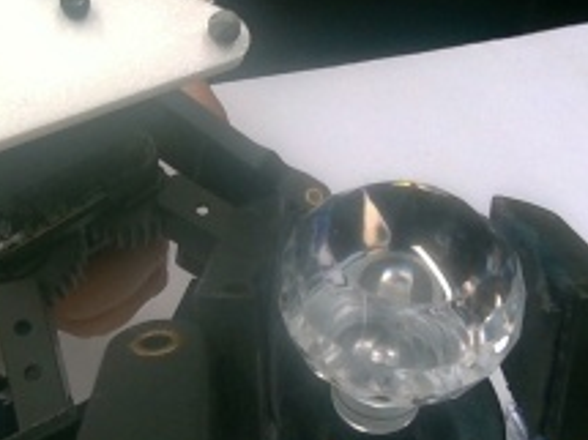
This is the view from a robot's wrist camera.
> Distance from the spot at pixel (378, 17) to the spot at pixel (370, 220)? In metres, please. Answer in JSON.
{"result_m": 1.135}
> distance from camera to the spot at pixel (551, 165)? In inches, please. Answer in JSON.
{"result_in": 14.6}
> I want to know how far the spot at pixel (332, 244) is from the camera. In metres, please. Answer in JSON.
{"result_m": 0.087}
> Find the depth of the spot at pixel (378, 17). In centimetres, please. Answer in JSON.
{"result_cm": 114.3}
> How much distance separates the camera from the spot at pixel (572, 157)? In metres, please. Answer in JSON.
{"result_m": 0.376}
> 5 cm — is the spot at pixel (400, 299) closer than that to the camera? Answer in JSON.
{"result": false}
